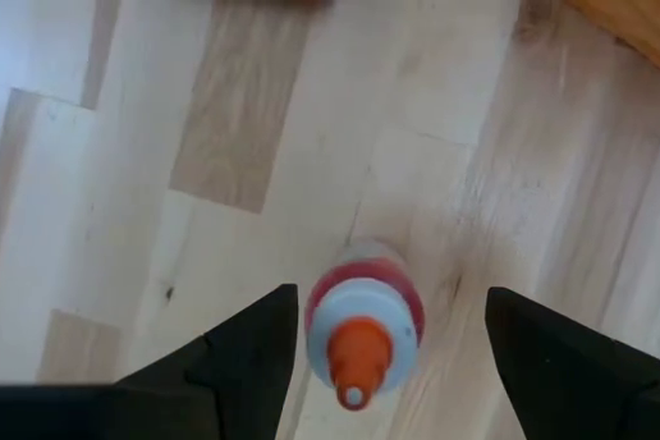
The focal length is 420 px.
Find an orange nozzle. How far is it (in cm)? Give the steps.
Location: (358, 351)
Opposite edges: (330, 368), (390, 358)
Apparent span = sqrt((390 - 330)^2 + (368 - 358)^2) = 61 px
Real span: about 1.4 cm
Distance from the camera = focal length * real span / apparent span = 420 * 1.4 / 61 = 9.6 cm
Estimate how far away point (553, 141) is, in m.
0.184
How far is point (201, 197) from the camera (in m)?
0.196
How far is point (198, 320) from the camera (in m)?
0.200
